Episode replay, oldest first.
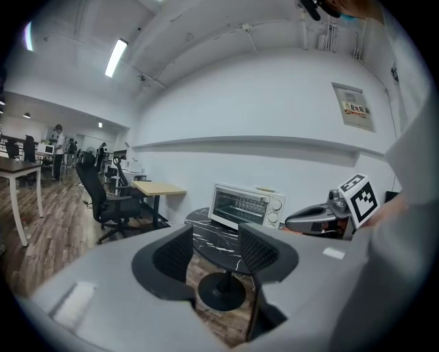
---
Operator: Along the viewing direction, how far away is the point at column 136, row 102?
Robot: 2.66 m
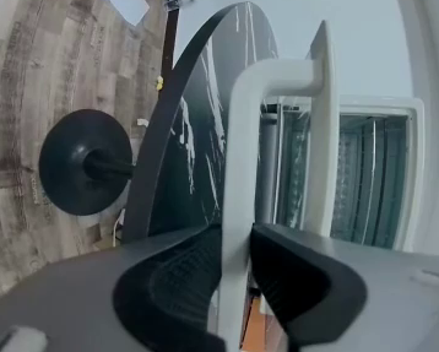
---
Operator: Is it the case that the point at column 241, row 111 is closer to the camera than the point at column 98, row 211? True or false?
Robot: true
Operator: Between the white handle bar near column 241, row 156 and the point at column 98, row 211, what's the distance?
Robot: 0.83 m
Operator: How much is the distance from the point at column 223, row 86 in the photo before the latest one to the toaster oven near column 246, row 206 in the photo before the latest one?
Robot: 1.62 m
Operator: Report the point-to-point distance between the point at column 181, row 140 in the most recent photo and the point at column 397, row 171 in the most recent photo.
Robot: 0.36 m
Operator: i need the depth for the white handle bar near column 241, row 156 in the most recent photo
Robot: 0.10 m
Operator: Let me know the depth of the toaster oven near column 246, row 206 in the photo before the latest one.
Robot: 0.56 m
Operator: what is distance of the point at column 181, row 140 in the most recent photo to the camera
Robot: 0.09 m
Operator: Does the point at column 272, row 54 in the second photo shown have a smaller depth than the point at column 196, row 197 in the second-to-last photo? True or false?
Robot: true
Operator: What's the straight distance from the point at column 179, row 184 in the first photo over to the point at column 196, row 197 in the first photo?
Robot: 0.41 m
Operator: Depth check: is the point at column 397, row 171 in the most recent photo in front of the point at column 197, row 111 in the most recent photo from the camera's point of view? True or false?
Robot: false
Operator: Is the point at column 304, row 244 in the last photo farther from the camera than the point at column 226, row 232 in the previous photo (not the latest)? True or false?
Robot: false
